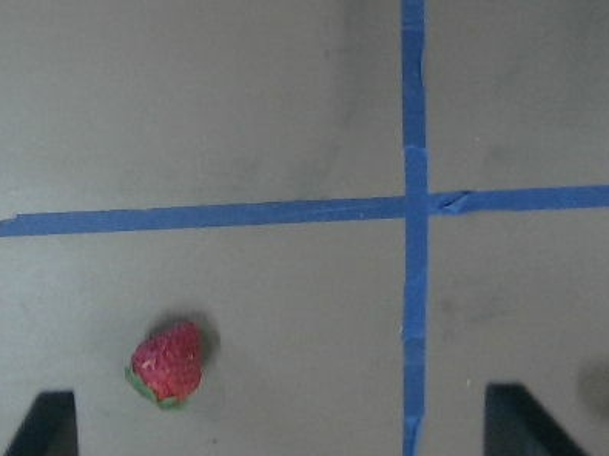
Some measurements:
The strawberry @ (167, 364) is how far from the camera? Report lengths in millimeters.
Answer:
296 mm.
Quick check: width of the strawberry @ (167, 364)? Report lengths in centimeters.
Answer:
3.5 cm.
